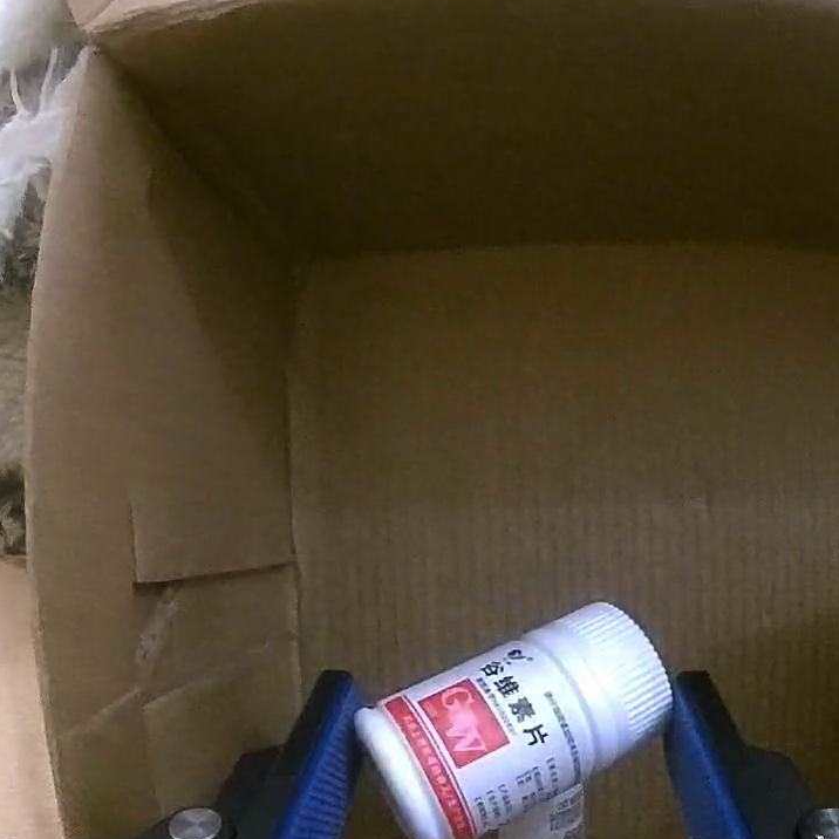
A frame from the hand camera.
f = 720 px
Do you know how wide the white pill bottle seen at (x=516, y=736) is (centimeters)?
I'd put it at 2.5cm.

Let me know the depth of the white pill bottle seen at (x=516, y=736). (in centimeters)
Approximately 10.1cm.

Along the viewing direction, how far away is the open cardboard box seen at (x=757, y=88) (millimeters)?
The open cardboard box seen at (x=757, y=88) sits about 101mm away.

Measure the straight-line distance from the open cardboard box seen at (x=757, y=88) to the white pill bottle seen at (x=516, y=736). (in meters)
Best guess: 0.110m.

